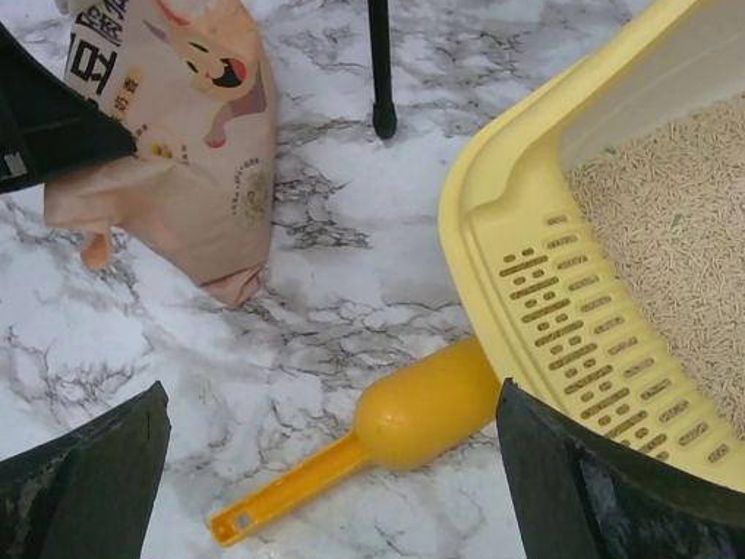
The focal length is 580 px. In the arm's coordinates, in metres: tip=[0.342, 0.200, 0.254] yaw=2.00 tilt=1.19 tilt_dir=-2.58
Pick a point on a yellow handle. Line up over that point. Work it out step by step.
Yellow handle: at (343, 457)
Where the gripper would land: (462, 460)
Offset right in the image ≈ -0.073 m
Offset up in the image ≈ 0.002 m
Image right, in the arm's axes = (cos(yaw), sin(yaw)) = (cos(2.00), sin(2.00)) = (-0.416, 0.909)
Image up, in the arm's axes = (-sin(yaw), cos(yaw)) = (-0.909, -0.416)
Move = offset right × image right + offset up × image up = -0.073 × (-0.416, 0.909) + 0.002 × (-0.909, -0.416) = (0.029, -0.067) m
New position = tip + move = (0.342, 0.200) + (0.029, -0.067) = (0.371, 0.133) m
Length of the move = √(0.029² + (-0.067)²) = 0.073 m
Lined up already (within 0.02 m)? 0.073 ≥ 0.02, so no
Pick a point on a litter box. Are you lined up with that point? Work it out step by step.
Litter box: at (561, 328)
Where the gripper would land: (462, 460)
Offset right in the image ≈ 0.064 m
Offset up in the image ≈ 0.054 m
Image right, in the arm's axes = (cos(yaw), sin(yaw)) = (cos(2.00), sin(2.00)) = (-0.416, 0.909)
Image up, in the arm's axes = (-sin(yaw), cos(yaw)) = (-0.909, -0.416)
Move = offset right × image right + offset up × image up = 0.064 × (-0.416, 0.909) + 0.054 × (-0.909, -0.416) = (-0.076, 0.036) m
New position = tip + move = (0.342, 0.200) + (-0.076, 0.036) = (0.266, 0.236) m
Length of the move = √((-0.076)² + 0.036²) = 0.084 m
Lined up (within 0.02 m)? 0.084 ≥ 0.02, so no
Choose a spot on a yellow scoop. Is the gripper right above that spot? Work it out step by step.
Yellow scoop: at (436, 401)
Where the gripper would land: (462, 460)
Offset right in the image ≈ -0.008 m
Offset up in the image ≈ 0.032 m
Image right, in the arm's axes = (cos(yaw), sin(yaw)) = (cos(2.00), sin(2.00)) = (-0.416, 0.909)
Image up, in the arm's axes = (-sin(yaw), cos(yaw)) = (-0.909, -0.416)
Move = offset right × image right + offset up × image up = -0.008 × (-0.416, 0.909) + 0.032 × (-0.909, -0.416) = (-0.026, -0.021) m
New position = tip + move = (0.342, 0.200) + (-0.026, -0.021) = (0.316, 0.179) m
Length of the move = √((-0.026)² + (-0.021)²) = 0.033 m
Lined up (within 0.02 m)? 0.033 ≥ 0.02, so no
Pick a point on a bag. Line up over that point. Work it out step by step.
Bag: at (167, 57)
Where the gripper would land: (462, 460)
Offset right in the image ≈ -0.144 m
Offset up in the image ≈ 0.234 m
Image right, in the arm's axes = (cos(yaw), sin(yaw)) = (cos(2.00), sin(2.00)) = (-0.416, 0.909)
Image up, in the arm's axes = (-sin(yaw), cos(yaw)) = (-0.909, -0.416)
Move = offset right × image right + offset up × image up = -0.144 × (-0.416, 0.909) + 0.234 × (-0.909, -0.416) = (-0.153, -0.228) m
New position = tip + move = (0.342, 0.200) + (-0.153, -0.228) = (0.189, -0.028) m
Length of the move = √((-0.153)² + (-0.228)²) = 0.275 m
Lined up already (within 0.02 m)? 0.275 ≥ 0.02, so no
